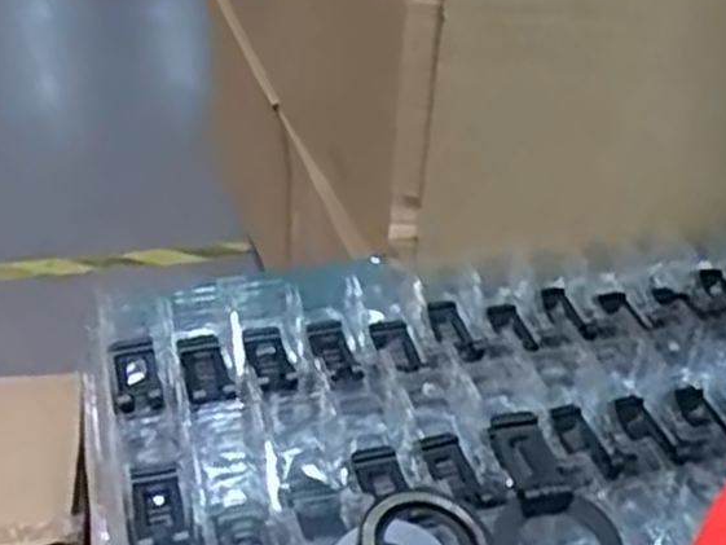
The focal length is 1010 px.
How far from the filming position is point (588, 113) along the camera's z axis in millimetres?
614

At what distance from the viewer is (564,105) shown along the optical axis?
61.1 cm

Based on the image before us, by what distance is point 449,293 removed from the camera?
604mm

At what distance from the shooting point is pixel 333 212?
1.16 meters

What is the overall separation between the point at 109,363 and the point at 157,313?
4.0 cm

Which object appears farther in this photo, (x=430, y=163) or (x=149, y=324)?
(x=430, y=163)

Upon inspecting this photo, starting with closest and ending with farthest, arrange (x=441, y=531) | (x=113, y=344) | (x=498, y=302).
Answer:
(x=441, y=531) → (x=113, y=344) → (x=498, y=302)

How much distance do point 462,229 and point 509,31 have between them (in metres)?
0.13

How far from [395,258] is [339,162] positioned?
502mm

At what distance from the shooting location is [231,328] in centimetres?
56.9

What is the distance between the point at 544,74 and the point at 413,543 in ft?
1.00

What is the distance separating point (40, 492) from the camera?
2.781 ft

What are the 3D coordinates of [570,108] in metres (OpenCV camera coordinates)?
(0.126, -0.100, 0.613)

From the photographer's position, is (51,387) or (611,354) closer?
(611,354)

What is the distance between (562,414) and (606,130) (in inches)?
7.67

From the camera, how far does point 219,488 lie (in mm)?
505

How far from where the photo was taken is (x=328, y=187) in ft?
3.75

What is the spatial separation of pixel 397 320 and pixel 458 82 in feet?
0.48

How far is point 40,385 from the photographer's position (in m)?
0.85

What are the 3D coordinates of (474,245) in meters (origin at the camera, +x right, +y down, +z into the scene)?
(0.071, -0.017, 0.641)

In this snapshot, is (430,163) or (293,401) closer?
(293,401)

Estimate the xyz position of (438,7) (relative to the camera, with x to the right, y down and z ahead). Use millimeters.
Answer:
(42, -148, 570)

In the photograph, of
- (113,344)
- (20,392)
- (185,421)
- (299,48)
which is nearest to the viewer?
(185,421)
